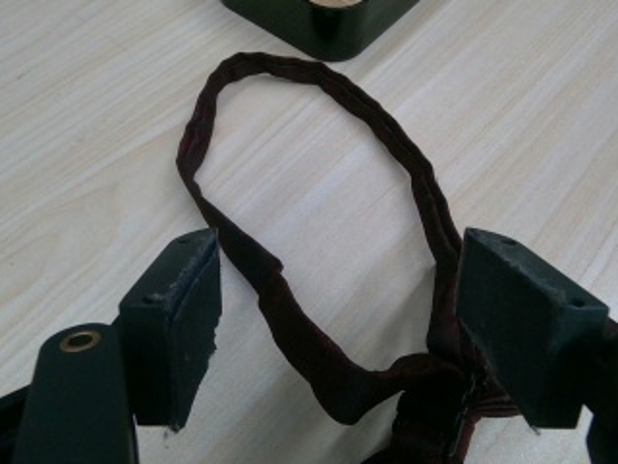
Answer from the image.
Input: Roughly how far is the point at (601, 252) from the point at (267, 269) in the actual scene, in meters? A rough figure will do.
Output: 0.13 m.
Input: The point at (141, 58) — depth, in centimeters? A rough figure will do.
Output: 22 cm.
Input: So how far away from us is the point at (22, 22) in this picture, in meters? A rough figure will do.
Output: 0.23 m.
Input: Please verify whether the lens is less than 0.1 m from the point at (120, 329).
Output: Yes.
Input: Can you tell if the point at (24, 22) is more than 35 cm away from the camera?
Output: No.
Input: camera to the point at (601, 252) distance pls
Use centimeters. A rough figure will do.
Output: 17 cm.
